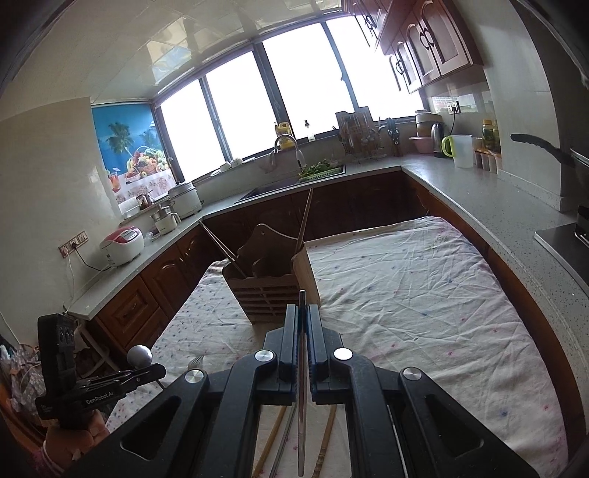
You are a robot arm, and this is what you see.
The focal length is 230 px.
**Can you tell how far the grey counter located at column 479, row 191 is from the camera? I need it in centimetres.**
The grey counter located at column 479, row 191 sits about 54.9 centimetres away.

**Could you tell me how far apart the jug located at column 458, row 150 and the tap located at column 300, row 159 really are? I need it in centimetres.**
The distance is about 117.3 centimetres.

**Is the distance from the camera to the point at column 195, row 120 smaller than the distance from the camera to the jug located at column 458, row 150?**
No

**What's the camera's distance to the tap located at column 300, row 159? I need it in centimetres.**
It's about 166.9 centimetres away.

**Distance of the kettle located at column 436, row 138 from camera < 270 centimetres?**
Yes

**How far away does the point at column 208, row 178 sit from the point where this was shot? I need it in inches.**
I'd estimate 80.8 inches.

